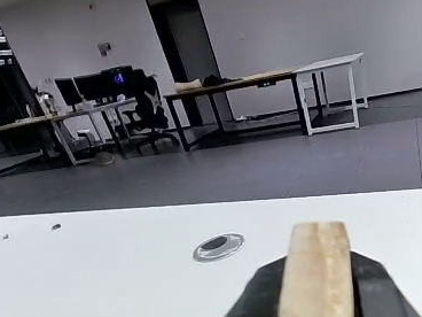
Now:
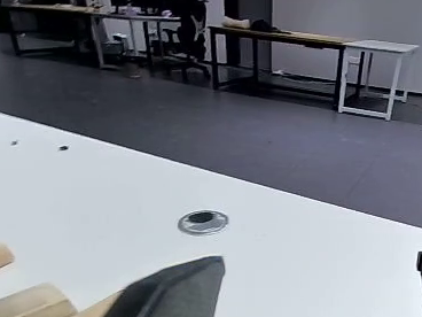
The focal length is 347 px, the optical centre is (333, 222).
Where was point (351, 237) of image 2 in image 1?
[371, 212]
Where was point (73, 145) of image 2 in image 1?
[65, 221]
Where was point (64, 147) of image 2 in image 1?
[57, 225]
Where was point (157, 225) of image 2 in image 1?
[171, 263]
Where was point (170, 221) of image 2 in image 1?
[184, 255]
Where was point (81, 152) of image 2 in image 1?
[75, 224]
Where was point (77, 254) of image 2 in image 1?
[97, 313]
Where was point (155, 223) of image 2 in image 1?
[168, 261]
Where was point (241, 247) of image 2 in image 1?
[264, 255]
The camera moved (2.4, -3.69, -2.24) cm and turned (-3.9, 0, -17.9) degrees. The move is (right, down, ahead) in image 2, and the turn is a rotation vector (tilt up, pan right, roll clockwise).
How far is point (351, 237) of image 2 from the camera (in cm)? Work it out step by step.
In image 1: (371, 212)
Lens distortion: small
Corrected for the turn = (371, 212) rotated by (3.9, 0, 17.9) degrees = (376, 201)
Shift in y = 201 - 237 = -36 px
Pixels from centre = 201 - 222 = -21 px
Depth = (focal length * move down - pixels from centre * move ahead) / shift = (347 * (-3.69) - (-21) * (-2.24)) / (-36) = (-1280.43 - 47.04) / (-36) = -1327.47 / (-36) = 36.9 cm
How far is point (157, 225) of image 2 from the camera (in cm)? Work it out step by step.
In image 1: (171, 263)
Lens distortion: small
Corrected for the turn = (171, 263) rotated by (3.9, 0, 17.9) degrees = (170, 188)
Shift in y = 188 - 225 = -37 px
Pixels from centre = 188 - 222 = -34 px
Depth = (focal length * move down - pixels from centre * move ahead) / shift = (347 * (-3.69) - (-34) * (-2.24)) / (-37) = (-1280.43 - 76.16) / (-37) = -1356.59 / (-37) = 36.7 cm
